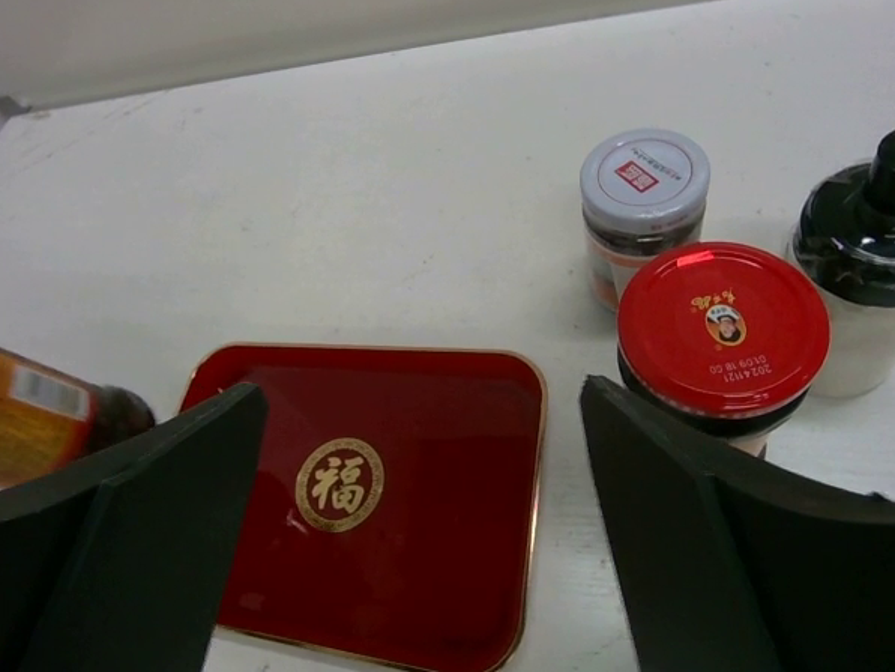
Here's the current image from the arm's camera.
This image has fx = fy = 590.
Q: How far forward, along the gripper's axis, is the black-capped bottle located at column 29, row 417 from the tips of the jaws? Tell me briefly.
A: Approx. 4.2 cm.
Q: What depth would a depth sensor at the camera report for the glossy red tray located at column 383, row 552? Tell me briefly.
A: Approximately 31.7 cm.
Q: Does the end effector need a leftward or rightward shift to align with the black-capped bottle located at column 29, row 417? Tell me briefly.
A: Left!
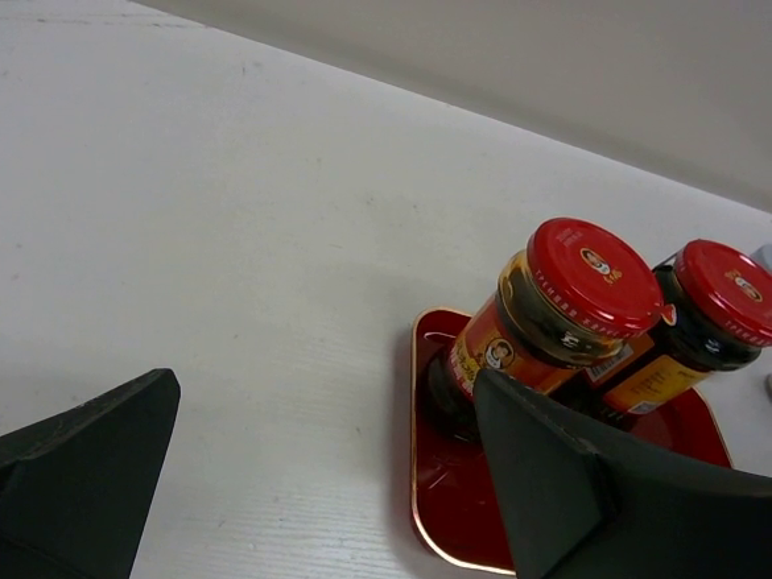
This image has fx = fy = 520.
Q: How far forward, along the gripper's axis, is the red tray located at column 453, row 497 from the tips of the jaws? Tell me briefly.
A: Approx. 2.5 cm.
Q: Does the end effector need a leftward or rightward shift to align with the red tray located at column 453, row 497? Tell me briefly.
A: Right!
